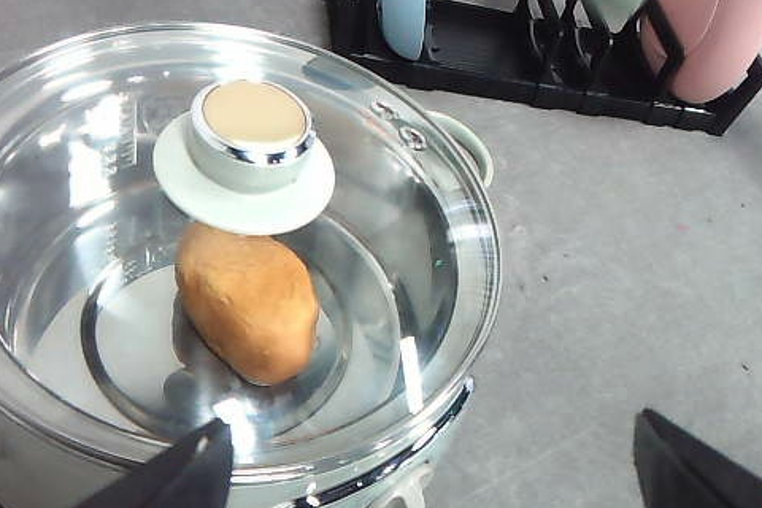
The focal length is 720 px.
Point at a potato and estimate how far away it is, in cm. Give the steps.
Location: (250, 299)
Edges: (182, 294), (316, 321)
Span in the image = √((316 − 182)² + (321 − 294)²) = 137 px
True span ≈ 6.6 cm
Distance from the camera = focal length × true span / span in the image = 720 × 6.6 / 137 = 34.7 cm
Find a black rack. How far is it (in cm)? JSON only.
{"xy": [531, 54], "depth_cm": 69.4}
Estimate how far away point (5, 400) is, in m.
0.241
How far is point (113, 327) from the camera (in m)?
0.375
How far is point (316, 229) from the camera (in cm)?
43.7
